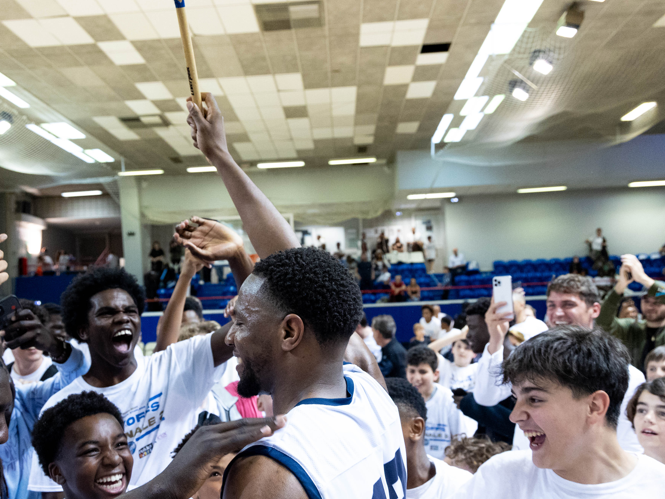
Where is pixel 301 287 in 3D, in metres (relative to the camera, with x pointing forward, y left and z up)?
(1.35, 0.07, -0.08)

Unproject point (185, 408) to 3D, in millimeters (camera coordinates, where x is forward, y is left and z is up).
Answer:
(2713, 641, -695)

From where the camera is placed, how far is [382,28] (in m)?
9.34

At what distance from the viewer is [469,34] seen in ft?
32.0

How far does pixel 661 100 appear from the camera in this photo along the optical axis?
1260 centimetres

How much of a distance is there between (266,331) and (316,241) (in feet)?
59.0

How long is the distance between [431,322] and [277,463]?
10.8 metres

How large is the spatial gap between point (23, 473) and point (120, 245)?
21.8m

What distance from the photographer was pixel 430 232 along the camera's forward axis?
19173mm

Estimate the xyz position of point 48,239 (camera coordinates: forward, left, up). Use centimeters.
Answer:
(2134, 981, 36)

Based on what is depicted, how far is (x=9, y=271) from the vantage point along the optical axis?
57.4 feet

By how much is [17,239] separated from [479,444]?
18056mm

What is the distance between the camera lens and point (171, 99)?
11565 millimetres

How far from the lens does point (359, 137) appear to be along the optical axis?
48.9ft

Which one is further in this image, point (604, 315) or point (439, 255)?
point (439, 255)

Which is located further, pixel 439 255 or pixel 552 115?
pixel 439 255

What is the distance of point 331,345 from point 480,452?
1770mm

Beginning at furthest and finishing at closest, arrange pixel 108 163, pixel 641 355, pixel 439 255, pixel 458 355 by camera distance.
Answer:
pixel 439 255, pixel 108 163, pixel 458 355, pixel 641 355

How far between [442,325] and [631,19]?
17.2ft

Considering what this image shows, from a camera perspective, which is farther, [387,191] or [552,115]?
[387,191]

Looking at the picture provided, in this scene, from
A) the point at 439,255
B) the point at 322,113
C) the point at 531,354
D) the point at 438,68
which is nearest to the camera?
the point at 531,354

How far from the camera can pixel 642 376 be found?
3.41 metres

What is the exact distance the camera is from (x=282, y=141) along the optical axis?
14.6m
